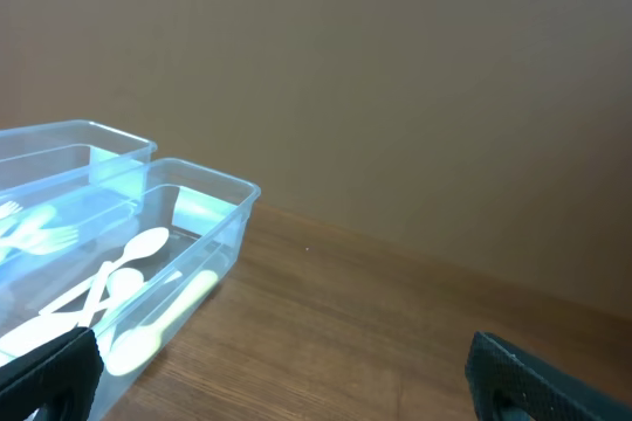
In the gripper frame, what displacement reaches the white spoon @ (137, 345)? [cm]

left: 10.5, down: 12.9, forward: 13.2

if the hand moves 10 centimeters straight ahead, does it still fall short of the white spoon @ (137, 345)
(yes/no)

Yes.

